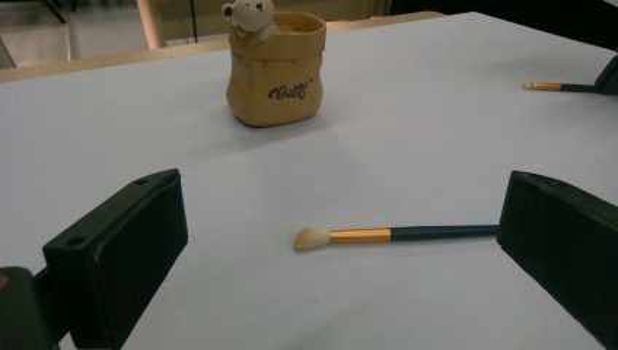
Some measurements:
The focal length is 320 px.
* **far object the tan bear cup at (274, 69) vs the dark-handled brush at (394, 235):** The tan bear cup
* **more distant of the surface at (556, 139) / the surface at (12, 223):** The surface at (556, 139)
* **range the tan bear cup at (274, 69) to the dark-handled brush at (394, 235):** 0.148 metres
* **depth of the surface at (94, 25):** 2.573 metres
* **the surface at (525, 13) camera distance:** 1.091 metres
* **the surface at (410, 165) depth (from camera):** 0.243 metres
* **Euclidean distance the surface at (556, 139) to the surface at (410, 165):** 0.154 metres
